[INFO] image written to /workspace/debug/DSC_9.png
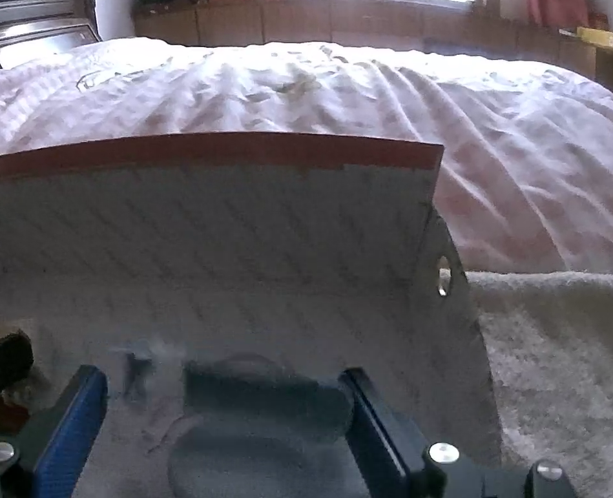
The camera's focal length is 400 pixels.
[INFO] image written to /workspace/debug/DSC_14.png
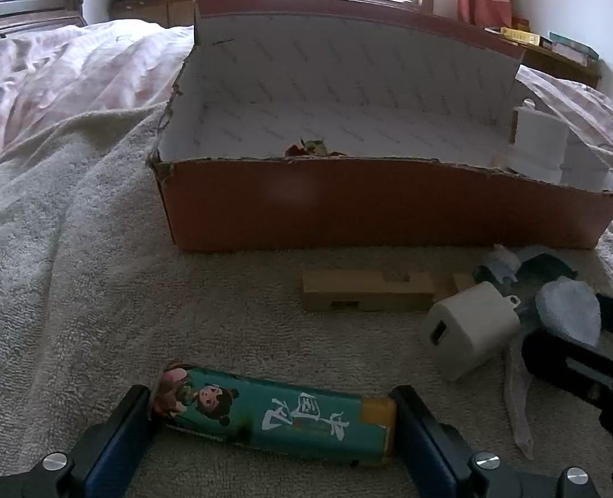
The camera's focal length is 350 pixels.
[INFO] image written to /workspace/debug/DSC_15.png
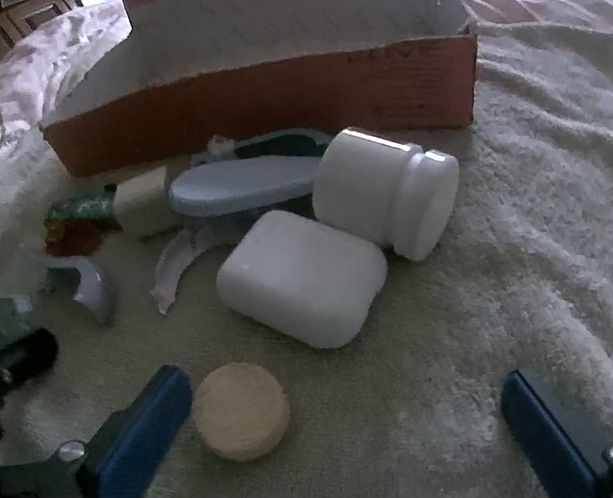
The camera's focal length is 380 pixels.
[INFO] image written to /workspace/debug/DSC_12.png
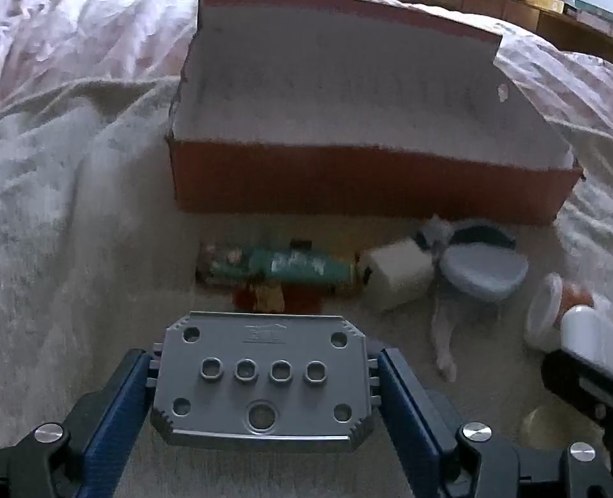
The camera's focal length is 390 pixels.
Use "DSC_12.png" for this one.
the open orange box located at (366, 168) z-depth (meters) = 0.203
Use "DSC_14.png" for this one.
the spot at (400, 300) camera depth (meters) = 0.134
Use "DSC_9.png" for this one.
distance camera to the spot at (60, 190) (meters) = 0.179
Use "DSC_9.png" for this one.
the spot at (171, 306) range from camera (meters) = 0.204
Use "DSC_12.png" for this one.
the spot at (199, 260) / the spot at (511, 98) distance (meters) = 0.311
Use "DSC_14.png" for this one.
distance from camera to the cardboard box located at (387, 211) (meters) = 0.143
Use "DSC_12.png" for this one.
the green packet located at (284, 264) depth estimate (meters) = 0.190
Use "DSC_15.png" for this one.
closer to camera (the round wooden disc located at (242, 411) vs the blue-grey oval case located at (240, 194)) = round wooden disc
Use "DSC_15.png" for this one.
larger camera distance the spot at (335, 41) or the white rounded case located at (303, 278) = spot at (335, 41)
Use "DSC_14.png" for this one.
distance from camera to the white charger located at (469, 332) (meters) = 0.105
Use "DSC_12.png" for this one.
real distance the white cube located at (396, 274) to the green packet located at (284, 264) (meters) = 0.054
